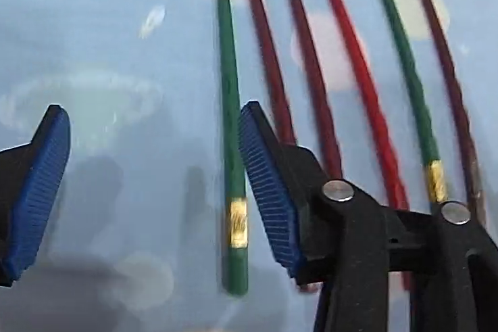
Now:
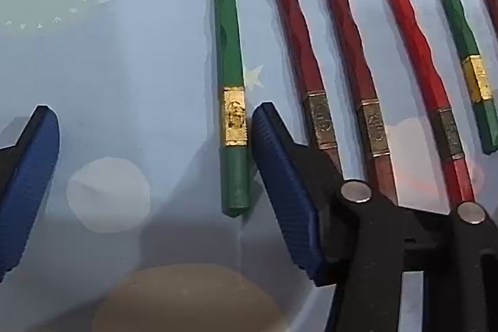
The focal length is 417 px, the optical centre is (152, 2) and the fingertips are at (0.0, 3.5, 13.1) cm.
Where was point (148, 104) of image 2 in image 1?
[171, 213]
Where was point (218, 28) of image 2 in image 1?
[226, 150]
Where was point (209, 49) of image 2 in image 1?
[219, 168]
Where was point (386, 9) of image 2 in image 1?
[365, 126]
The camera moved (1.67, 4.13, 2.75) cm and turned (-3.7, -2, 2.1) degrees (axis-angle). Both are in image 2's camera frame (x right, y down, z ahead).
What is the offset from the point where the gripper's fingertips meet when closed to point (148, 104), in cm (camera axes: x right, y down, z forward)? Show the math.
Same point in image 1: (171, 213)
Lens distortion: too large to triangulate
Depth by eye ≈ 12.8 cm
Right of the camera = (x − centre x) × depth ÷ focal length = (148 − 152) × 12.8 ÷ 417 = -0.1 cm
Down from the camera = (y − centre y) × depth ÷ focal length = (104 − 2) × 12.8 ÷ 417 = 3.1 cm
From the fingertips = (right, down, depth) − fingertips = (-0.1, 3.1, 12.8) − (0.0, 3.5, 13.1) = (-0.1, -0.4, -0.3) cm
Would closing now pinch that exact spot? yes
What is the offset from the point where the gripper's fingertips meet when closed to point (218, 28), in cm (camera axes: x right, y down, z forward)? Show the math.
Same point in image 1: (226, 150)
Lens distortion: too large to triangulate
Depth by eye ≈ 14.3 cm
Right of the camera = (x − centre x) × depth ÷ focal length = (218 − 152) × 14.3 ÷ 417 = 2.3 cm
Down from the camera = (y − centre y) × depth ÷ focal length = (28 − 2) × 14.3 ÷ 417 = 0.9 cm
From the fingertips = (right, down, depth) − fingertips = (2.3, 0.9, 14.3) − (0.0, 3.5, 13.1) = (2.3, -2.6, 1.2) cm
Would closing now pinch that exact spot? no
